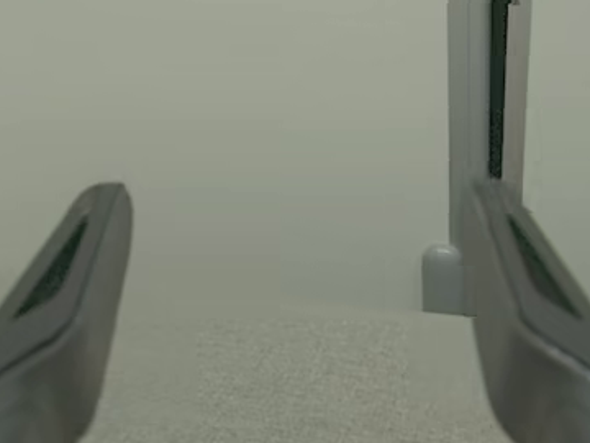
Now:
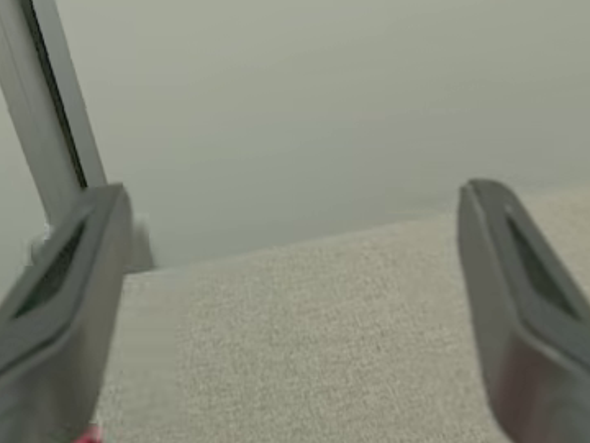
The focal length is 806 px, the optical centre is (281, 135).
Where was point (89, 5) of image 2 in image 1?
[564, 39]
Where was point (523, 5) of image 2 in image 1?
out of view
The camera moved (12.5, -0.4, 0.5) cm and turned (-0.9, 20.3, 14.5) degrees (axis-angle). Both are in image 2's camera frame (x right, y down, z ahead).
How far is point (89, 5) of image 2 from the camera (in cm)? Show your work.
In image 1: (564, 39)
Lens distortion: small
Without the rotation = (564, 39) rotated by (0.9, -20.3, -14.5) degrees = (238, 2)
Parallax in x = 238 - 89 = 149 px
Pixels from centre = 238 - 281 = -43 px
Depth = (focal length · move right - pixels from centre · move ahead) / parallax = (806 · 12.5 - (-43) · 0.5) / 149 = (10075 - (-21.5)) / 149 = 10096.5 / 149 = 67.8 cm
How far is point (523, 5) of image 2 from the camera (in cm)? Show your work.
In image 1: out of view, so can't triangulate
Depth by eye ≈ 70.3 cm
